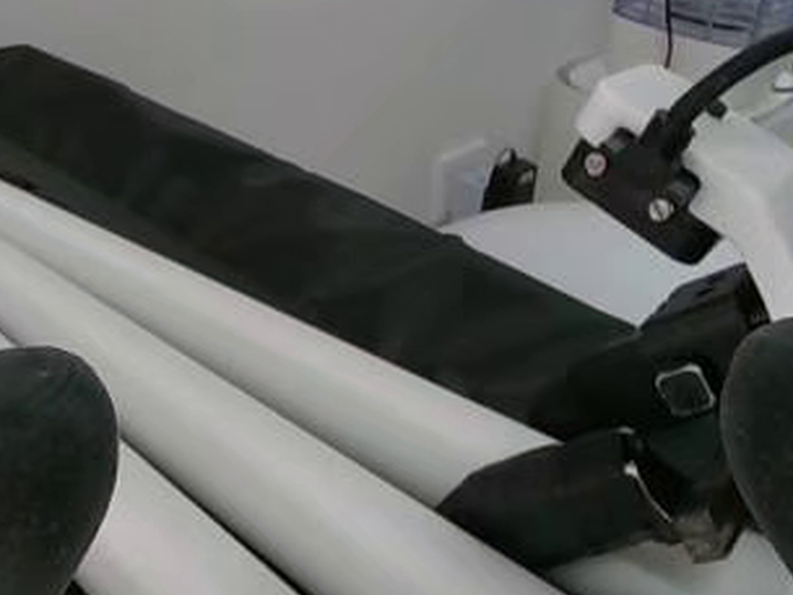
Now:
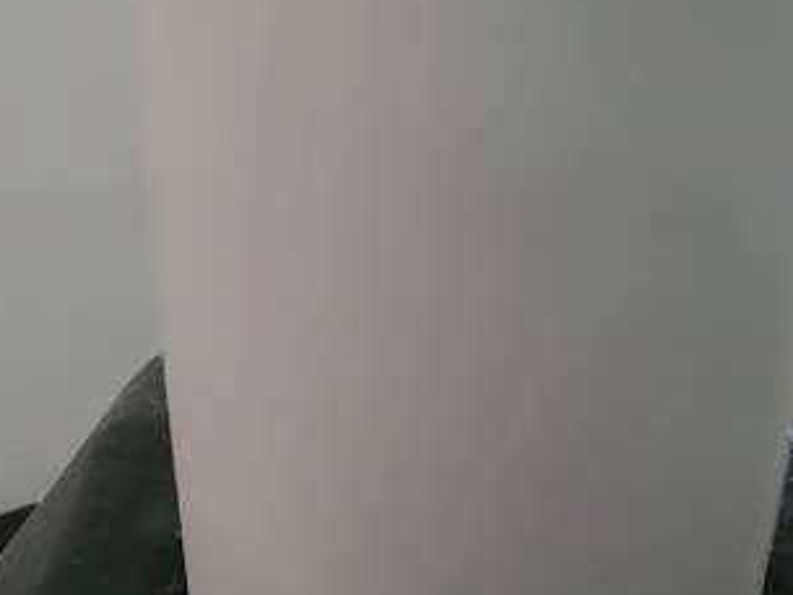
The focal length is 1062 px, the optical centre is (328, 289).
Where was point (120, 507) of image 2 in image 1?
on the gripper
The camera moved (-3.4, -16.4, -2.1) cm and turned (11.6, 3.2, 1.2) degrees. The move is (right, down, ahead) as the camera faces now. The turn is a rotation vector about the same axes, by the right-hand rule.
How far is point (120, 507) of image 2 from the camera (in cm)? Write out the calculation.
Match in image 1: it moves with the camera, so can't triangulate
Depth by eye ≈ 6.7 cm
